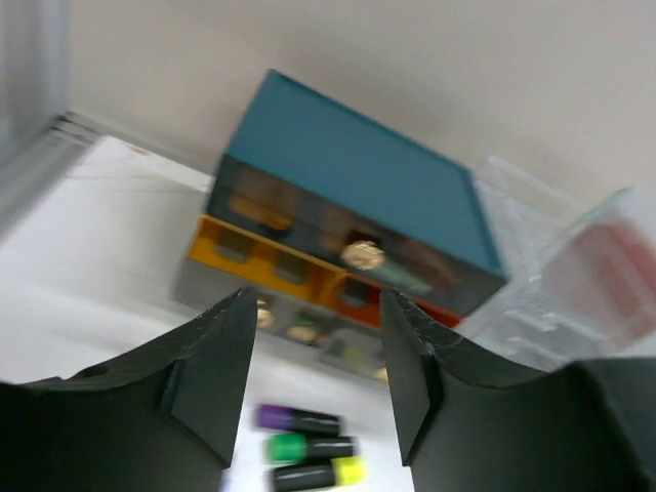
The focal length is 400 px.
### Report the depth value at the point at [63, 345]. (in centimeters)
approx. 40.8 centimeters

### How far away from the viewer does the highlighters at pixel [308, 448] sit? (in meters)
approx. 0.436 meters

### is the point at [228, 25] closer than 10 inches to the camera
no

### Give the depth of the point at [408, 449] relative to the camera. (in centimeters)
approx. 10.2 centimeters

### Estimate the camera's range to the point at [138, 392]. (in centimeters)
approx. 6.3 centimeters

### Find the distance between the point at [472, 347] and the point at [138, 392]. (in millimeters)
approx. 66 millimeters

